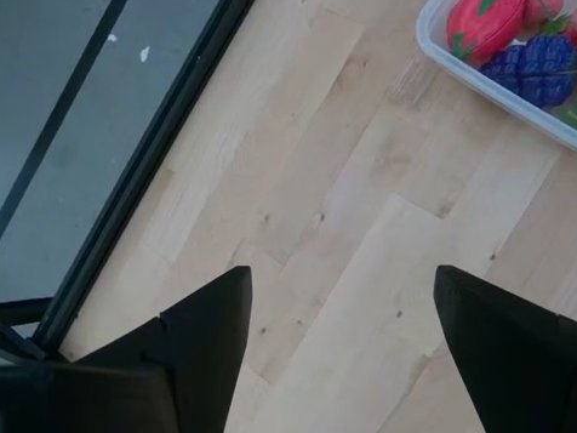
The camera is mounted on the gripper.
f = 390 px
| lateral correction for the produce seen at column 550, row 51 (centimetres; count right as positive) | 15 |
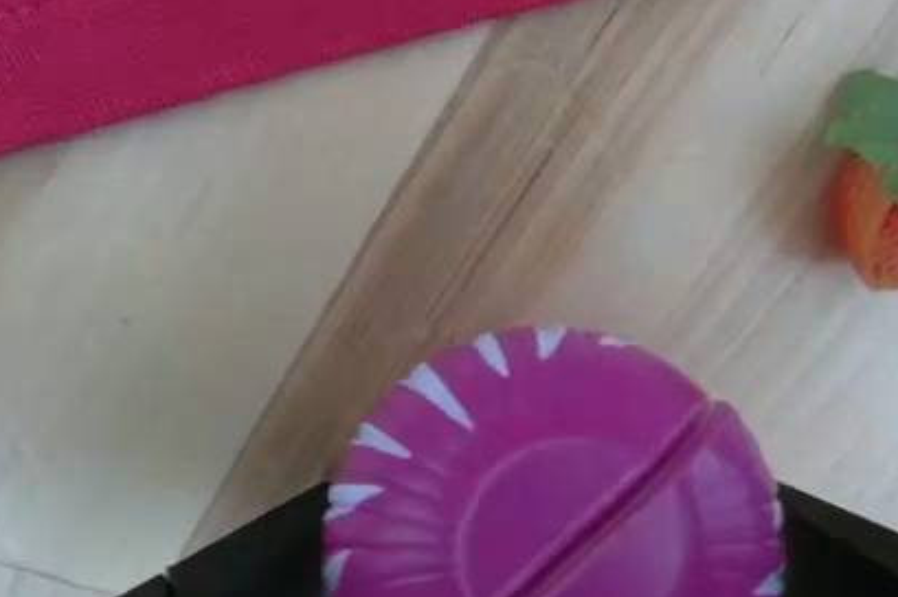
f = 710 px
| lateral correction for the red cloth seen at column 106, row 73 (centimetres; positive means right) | -5 |
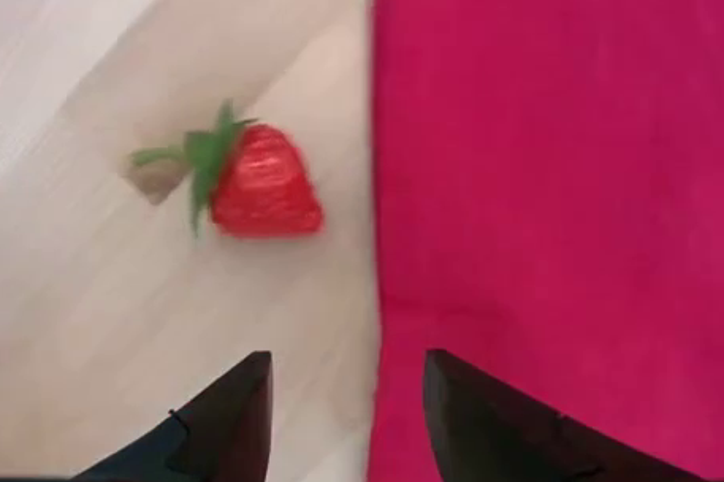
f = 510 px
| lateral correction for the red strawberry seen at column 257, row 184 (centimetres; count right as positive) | -2 |
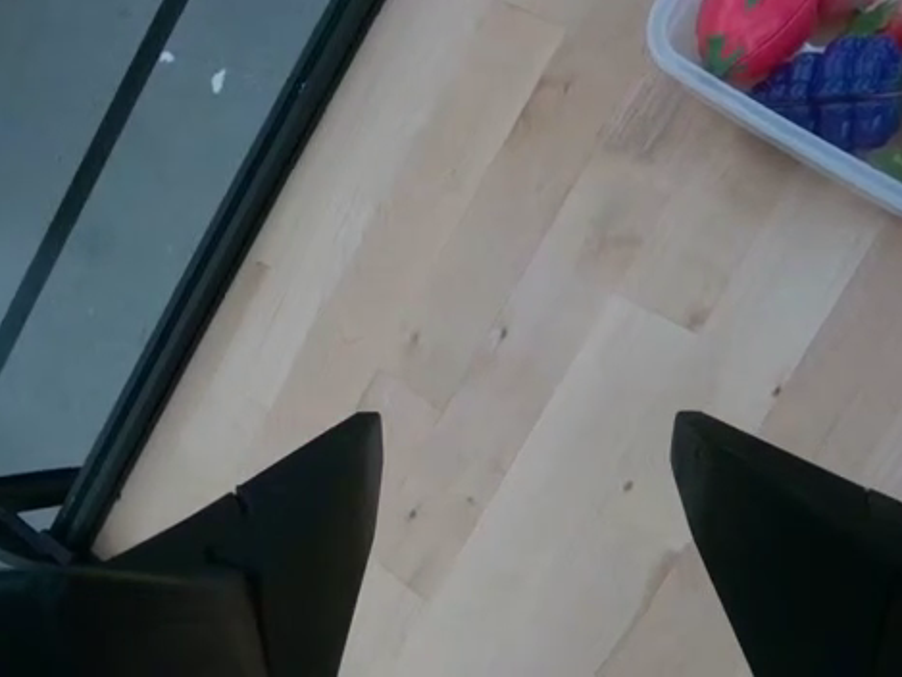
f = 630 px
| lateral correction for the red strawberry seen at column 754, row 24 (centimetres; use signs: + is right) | 11 |
